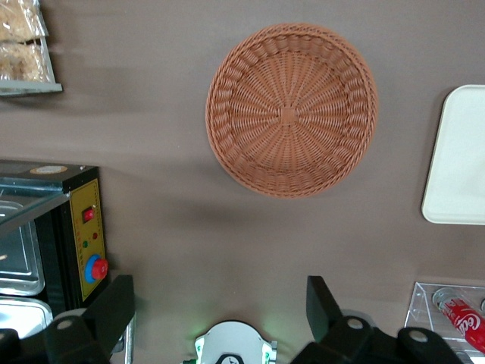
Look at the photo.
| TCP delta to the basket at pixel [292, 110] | 4.1 in right, 5.0 in up, 15.9 in forward |
